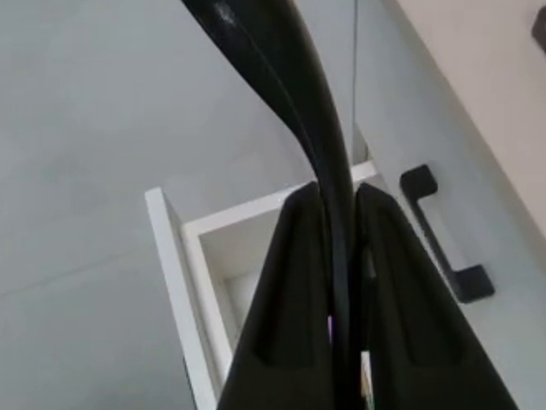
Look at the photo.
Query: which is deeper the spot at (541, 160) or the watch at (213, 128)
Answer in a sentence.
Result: I can't find the watch in this picture.
Query: How far is the spot at (440, 85) from the drawer at (208, 250) in centimetres? Tell me briefly.
Result: About 37 centimetres.
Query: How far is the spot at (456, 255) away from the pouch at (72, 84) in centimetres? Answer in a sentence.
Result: I can't see the pouch here.
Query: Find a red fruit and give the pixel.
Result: I don't see a red fruit.
Query: Kindly provide the distance between the spot at (228, 122) and the spot at (70, 262). Give it in centimetres. Answer in a sentence.
Result: The distance is about 46 centimetres.
